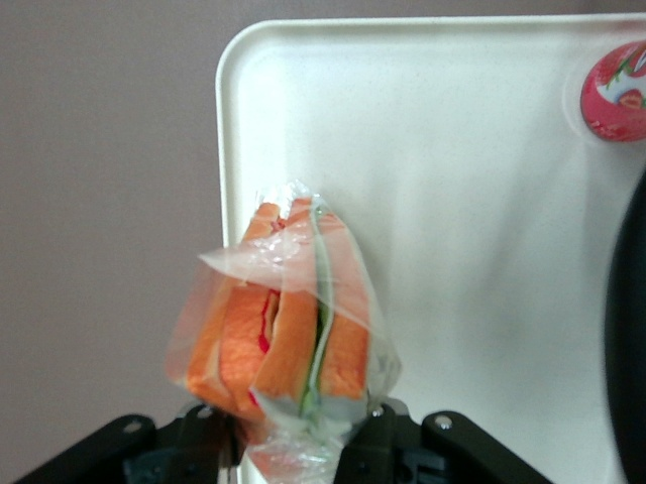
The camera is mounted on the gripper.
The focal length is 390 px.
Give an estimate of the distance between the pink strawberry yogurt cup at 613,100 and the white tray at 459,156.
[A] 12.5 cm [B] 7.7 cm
B
